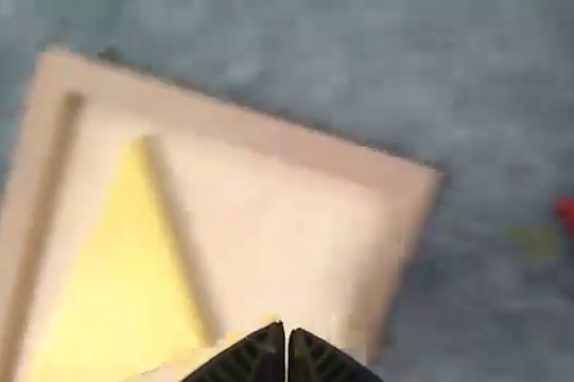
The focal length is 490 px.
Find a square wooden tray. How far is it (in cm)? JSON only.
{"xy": [297, 220], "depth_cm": 16.0}
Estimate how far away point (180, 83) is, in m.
0.158
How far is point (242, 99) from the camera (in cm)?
15.8
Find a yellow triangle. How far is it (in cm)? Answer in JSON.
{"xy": [125, 318], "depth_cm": 16.2}
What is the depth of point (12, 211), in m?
0.159
